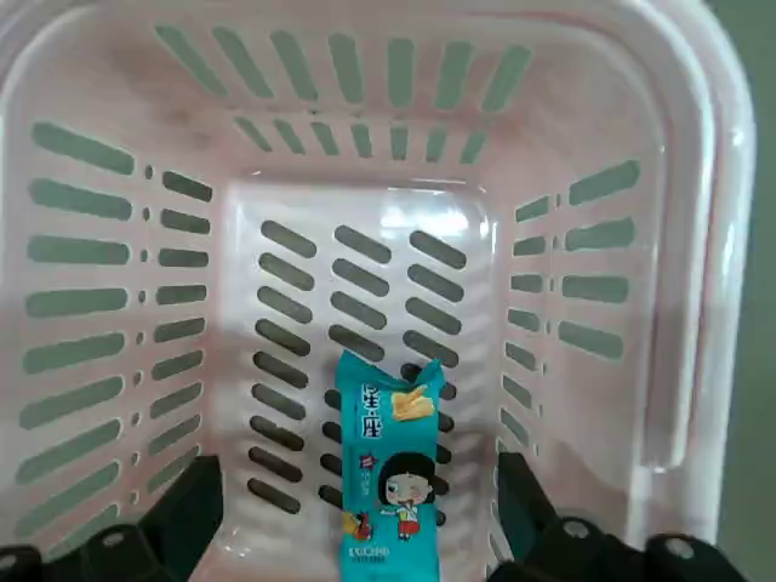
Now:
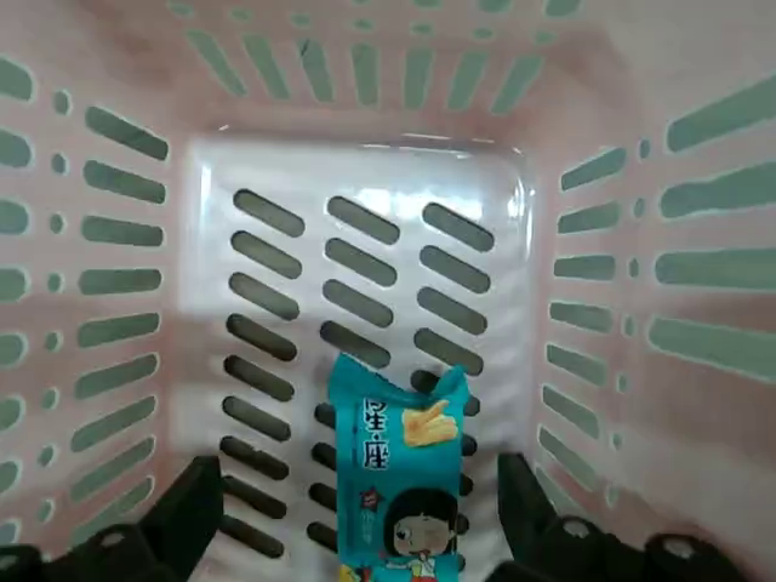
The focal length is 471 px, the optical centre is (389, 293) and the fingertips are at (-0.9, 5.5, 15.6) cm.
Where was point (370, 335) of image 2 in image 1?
[369, 335]
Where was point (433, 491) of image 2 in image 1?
[415, 455]
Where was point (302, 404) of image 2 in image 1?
[314, 390]
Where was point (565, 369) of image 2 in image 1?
[515, 360]
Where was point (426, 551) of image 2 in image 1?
[410, 501]
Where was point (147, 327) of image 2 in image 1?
[197, 329]
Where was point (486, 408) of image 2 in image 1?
[461, 393]
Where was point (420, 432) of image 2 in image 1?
[405, 409]
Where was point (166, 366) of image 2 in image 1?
[210, 359]
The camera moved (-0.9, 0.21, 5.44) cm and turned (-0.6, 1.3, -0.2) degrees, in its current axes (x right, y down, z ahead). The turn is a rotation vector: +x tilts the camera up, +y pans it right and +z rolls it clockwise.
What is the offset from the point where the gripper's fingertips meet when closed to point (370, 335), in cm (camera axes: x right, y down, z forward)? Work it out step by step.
Match in image 1: (369, 335)
Lens distortion: small
Corrected for the turn = (369, 335) rotated by (0.6, -1.3, 0.2) degrees = (358, 330)
Parallax in x = 358 - 370 = -12 px
Pixels from centre = 358 - 389 = -31 px
Depth = (focal length * move right - pixels from centre * move ahead) / parallax = (471 * (-0.9) - (-31) * 5.44) / (-12) = (-423.9 - (-168.64)) / (-12) = -255.26 / (-12) = 21.3 cm
Right of the camera = (x - centre x) * depth / focal length = (370 - 389) * 21.3 / 471 = -0.9 cm
Down from the camera = (y - centre y) * depth / focal length = (335 - 293) * 21.3 / 471 = 1.9 cm
Offset = (right, down, depth) - fingertips = (-0.9, 1.9, 21.3) - (-0.9, 5.5, 15.6) = (0.0, -3.6, 5.7) cm
Between the fingers? no
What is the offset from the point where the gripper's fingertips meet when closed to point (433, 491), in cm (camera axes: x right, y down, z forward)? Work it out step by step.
Match in image 1: (415, 455)
Lens distortion: small
Corrected for the turn = (415, 455) rotated by (0.6, -1.3, 0.2) degrees = (404, 449)
Parallax in y = 449 - 491 = -42 px
Pixels from centre = 449 - 293 = 156 px
Depth = (focal length * move down - pixels from centre * move ahead) / parallax = (471 * 0.21 - 156 * 5.44) / (-42) = (98.91 - 848.64) / (-42) = -749.73 / (-42) = 17.9 cm
Right of the camera = (x - centre x) * depth / focal length = (433 - 389) * 17.9 / 471 = 1.7 cm
Down from the camera = (y - centre y) * depth / focal length = (491 - 293) * 17.9 / 471 = 7.5 cm
Offset = (right, down, depth) - fingertips = (1.7, 7.5, 17.9) - (-0.9, 5.5, 15.6) = (2.6, 2.0, 2.3) cm
Between the fingers? no
